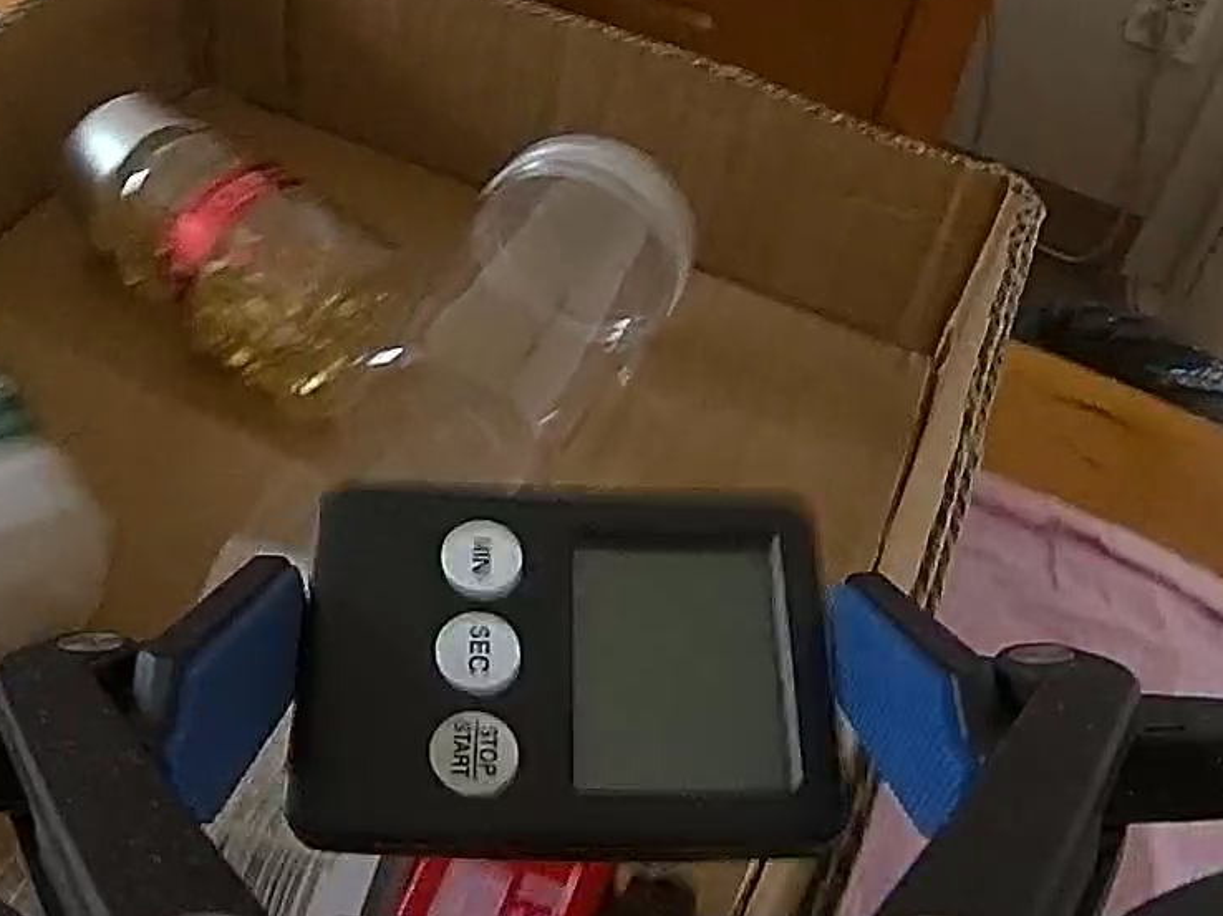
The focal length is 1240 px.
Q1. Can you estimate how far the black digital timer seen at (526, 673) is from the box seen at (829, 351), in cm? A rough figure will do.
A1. Around 22 cm.

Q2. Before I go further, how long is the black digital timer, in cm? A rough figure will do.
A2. Around 5 cm.

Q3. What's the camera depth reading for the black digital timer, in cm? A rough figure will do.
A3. Around 12 cm.

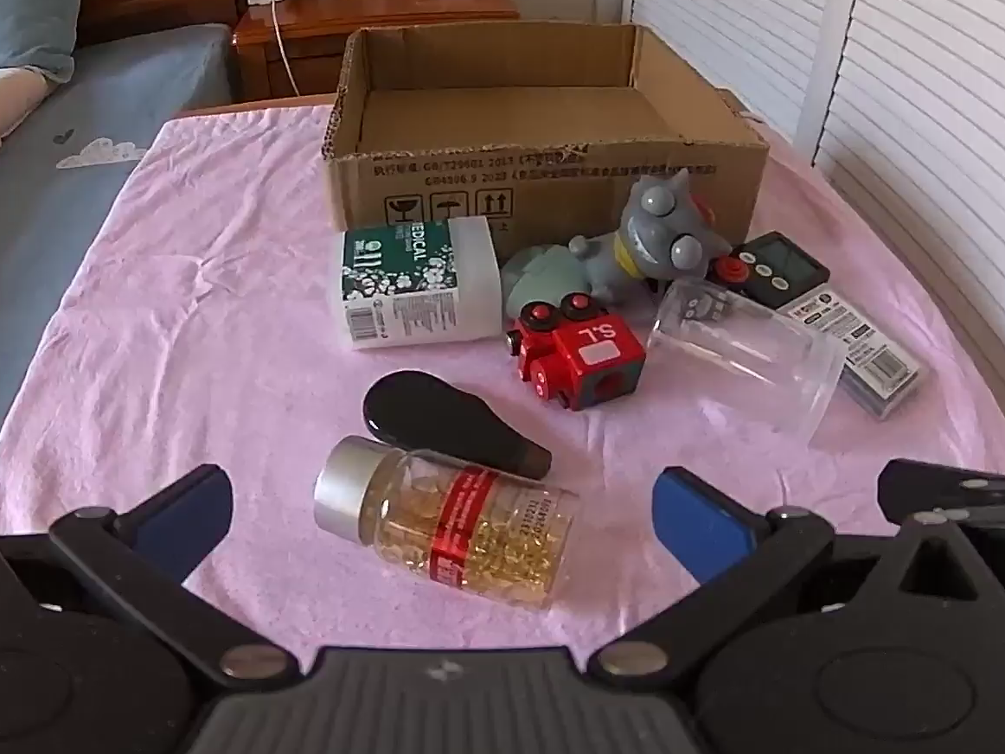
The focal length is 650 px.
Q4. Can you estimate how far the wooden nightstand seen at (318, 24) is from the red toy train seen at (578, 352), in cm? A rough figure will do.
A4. Around 87 cm.

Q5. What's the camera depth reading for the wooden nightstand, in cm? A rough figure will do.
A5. Around 96 cm.

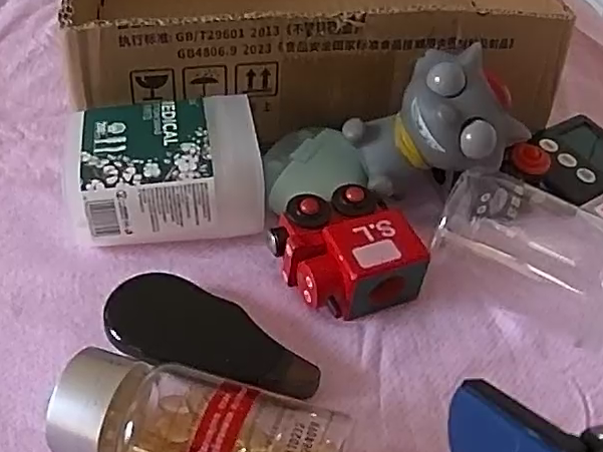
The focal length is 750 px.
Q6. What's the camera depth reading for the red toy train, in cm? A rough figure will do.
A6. Around 29 cm.

